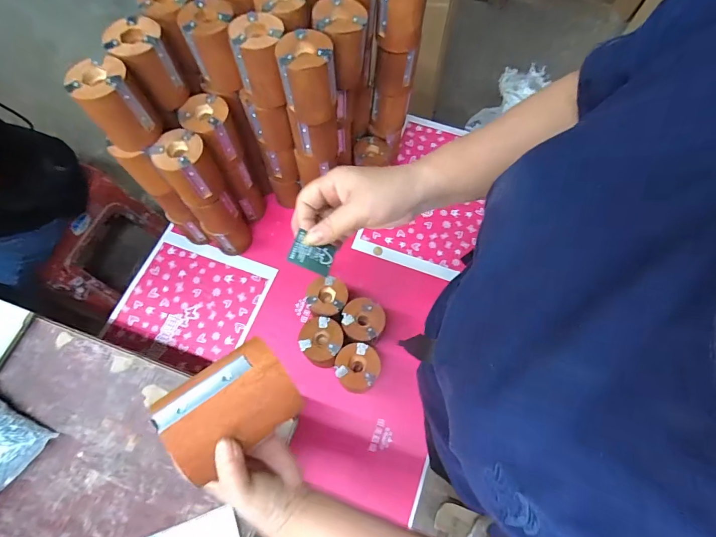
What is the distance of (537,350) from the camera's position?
0.587ft

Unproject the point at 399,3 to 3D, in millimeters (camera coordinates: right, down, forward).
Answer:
(64, -408, 571)

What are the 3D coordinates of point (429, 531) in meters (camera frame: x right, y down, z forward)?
(0.178, 0.660, 0.932)

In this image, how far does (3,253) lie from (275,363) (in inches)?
29.73

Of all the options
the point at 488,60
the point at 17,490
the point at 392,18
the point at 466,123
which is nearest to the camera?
the point at 17,490

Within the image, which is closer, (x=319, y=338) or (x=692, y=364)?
(x=692, y=364)

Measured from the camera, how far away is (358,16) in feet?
1.741

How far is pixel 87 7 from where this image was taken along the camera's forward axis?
1.769 metres

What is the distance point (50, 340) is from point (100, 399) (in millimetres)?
120

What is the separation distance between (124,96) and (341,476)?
2.247 feet

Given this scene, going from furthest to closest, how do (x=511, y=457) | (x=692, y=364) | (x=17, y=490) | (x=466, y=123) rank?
(x=466, y=123) > (x=17, y=490) > (x=511, y=457) > (x=692, y=364)

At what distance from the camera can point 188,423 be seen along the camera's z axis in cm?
28.0

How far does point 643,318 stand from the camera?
0.144 m

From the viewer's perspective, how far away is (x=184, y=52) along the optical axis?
0.577 metres

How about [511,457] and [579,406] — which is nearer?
[579,406]

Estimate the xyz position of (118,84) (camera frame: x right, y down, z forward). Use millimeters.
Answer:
(-314, -242, 487)

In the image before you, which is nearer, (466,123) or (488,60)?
(466,123)

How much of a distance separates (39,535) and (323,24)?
74.6cm

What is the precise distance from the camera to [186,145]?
0.577 meters

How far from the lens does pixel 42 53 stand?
1.591 m

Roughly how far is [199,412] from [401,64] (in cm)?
66.4

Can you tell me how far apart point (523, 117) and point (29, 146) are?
0.908m

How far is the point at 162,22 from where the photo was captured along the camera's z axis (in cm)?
53.8
